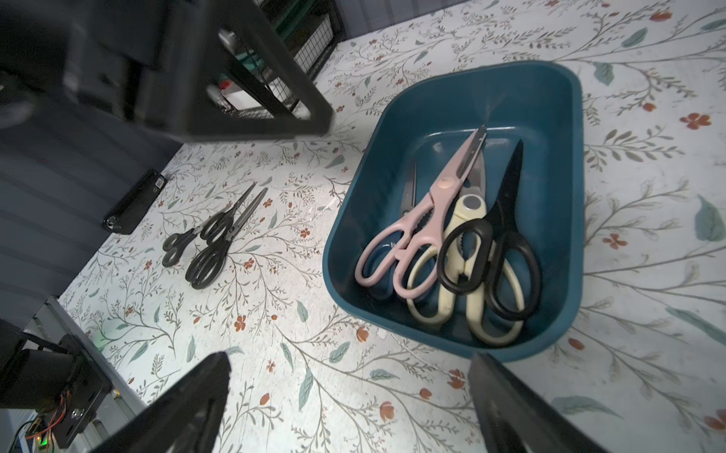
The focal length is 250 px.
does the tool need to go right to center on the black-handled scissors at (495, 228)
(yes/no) Yes.
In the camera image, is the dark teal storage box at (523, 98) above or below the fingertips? Above.
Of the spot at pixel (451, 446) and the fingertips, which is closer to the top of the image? The fingertips.
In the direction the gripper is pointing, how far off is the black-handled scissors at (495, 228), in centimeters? Around 12.4 cm.
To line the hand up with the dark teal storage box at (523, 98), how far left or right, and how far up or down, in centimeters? 16.4 cm right, 7.8 cm up.
